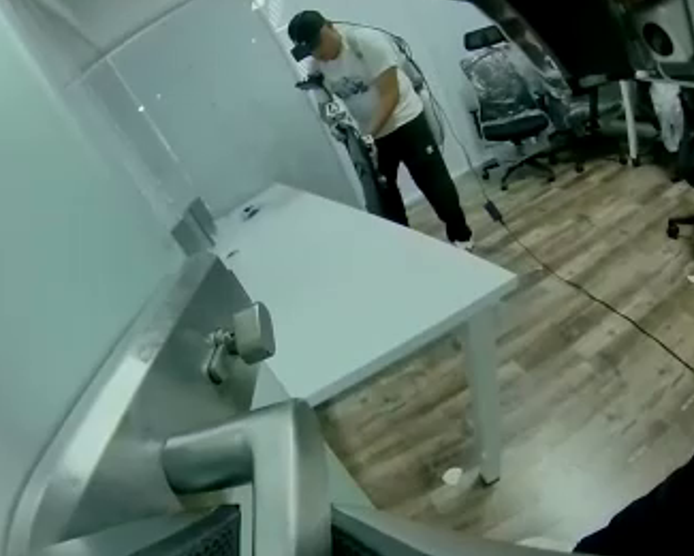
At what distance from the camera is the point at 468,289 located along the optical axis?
0.523 metres

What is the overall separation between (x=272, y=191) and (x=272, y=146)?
1.602 ft

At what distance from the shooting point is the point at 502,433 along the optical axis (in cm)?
99.0

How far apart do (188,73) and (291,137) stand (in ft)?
2.974

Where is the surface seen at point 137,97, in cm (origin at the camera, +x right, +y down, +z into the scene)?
(-143.8, -141.2, 198.7)

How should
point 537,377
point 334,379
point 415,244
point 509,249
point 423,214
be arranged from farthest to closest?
point 423,214, point 509,249, point 537,377, point 415,244, point 334,379

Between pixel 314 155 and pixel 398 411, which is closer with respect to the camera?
pixel 398 411

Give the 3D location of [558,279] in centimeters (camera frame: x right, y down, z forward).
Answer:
(104.3, -2.8, 153.7)

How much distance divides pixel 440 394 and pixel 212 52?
265.7 centimetres

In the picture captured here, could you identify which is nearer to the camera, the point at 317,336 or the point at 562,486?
the point at 317,336

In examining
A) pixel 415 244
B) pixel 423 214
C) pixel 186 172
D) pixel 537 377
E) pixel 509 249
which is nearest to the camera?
pixel 415 244

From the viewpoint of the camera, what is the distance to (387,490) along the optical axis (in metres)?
0.938

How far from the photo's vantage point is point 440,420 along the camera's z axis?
1116mm

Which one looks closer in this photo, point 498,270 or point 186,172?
point 498,270

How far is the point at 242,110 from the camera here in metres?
2.309

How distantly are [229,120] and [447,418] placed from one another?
2.414m

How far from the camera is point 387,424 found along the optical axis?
117.5 centimetres

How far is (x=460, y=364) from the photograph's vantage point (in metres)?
1.310

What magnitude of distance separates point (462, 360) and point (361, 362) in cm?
99.6

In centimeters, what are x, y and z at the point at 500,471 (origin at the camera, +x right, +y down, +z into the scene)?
(48.7, 54.8, 84.3)

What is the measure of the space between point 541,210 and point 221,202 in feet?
7.558

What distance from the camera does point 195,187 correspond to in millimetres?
2342

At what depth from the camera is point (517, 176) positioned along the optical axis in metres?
2.775
